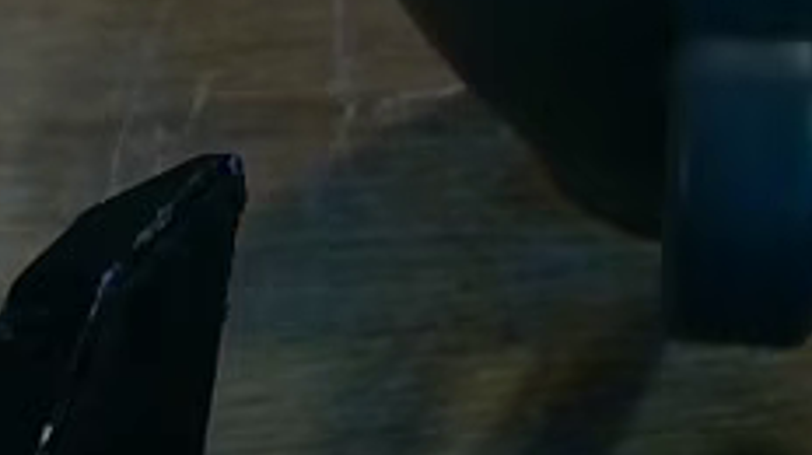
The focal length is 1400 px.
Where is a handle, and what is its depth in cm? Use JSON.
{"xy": [750, 96], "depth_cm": 10.4}
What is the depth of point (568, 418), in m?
0.151
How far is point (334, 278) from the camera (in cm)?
16.9
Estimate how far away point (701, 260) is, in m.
0.104
